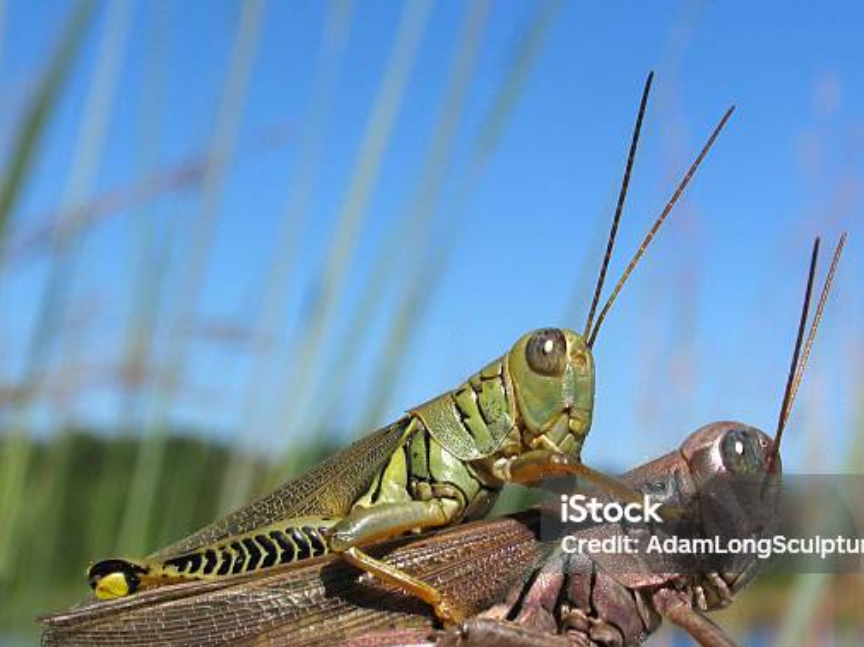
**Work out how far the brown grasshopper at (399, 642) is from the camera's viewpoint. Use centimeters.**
9.0 cm

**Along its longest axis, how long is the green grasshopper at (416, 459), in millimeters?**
49 mm

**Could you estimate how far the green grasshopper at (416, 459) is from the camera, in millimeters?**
108 mm

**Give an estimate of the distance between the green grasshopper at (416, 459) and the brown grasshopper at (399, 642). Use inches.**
0.8 in

